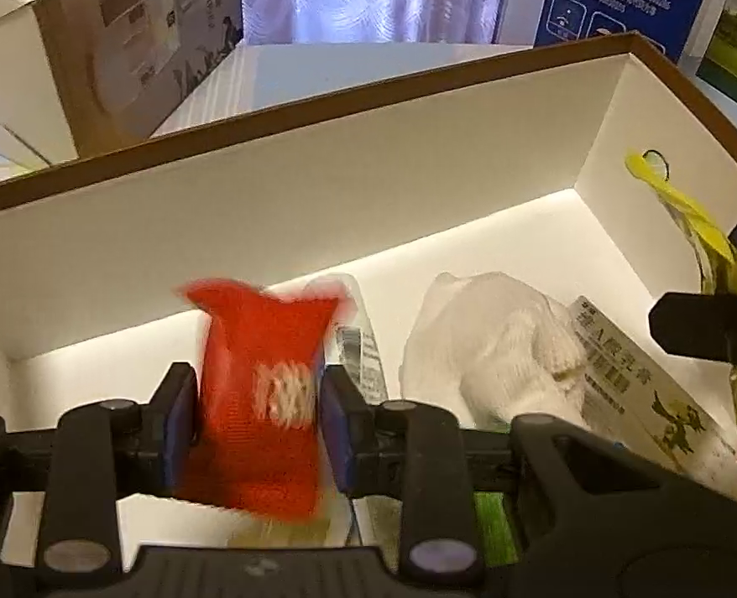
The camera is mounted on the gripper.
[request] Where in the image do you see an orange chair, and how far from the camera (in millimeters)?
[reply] I don't see an orange chair.
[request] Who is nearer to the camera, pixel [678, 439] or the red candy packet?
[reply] It looks like the red candy packet is nearer.
